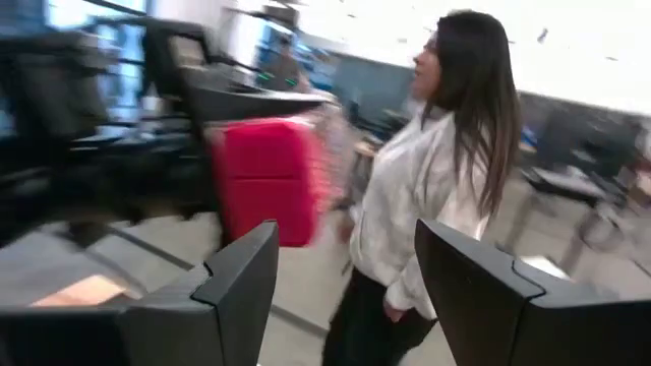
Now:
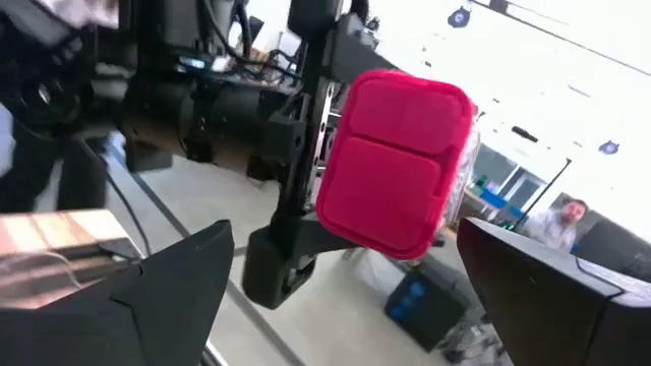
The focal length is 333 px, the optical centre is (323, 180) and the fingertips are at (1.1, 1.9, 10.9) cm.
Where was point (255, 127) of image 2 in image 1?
[169, 182]
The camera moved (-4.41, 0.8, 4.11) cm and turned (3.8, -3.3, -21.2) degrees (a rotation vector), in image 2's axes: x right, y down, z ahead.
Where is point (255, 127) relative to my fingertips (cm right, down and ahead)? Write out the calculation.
Match in image 1: (169, 182)
Lens distortion: small
With the camera's turn undone = (169, 182) rotated by (-3.8, 3.3, 21.2) degrees = (197, 152)
Shift in x = 197 − 255 = -58 px
Pixels from centre = 197 − 323 = -126 px
Depth = (focal length × move right − pixels from centre × move ahead) ÷ shift = (333 × (-4.41) − (-126) × 4.11) ÷ (-58) = (-1468.53 − (-517.86)) ÷ (-58) = -950.67 ÷ (-58) = 16.4 cm
Right of the camera = (x − centre x) × depth ÷ focal length = (255 − 323) × 16.4 ÷ 333 = -3.3 cm
Down from the camera = (y − centre y) × depth ÷ focal length = (127 − 180) × 16.4 ÷ 333 = -2.6 cm
Offset = (right, down, depth) − fingertips = (-3.3, -2.6, 16.4) − (1.1, 1.9, 10.9) = (-4.4, -4.5, 5.5) cm
Would closing now pinch that exact spot? no
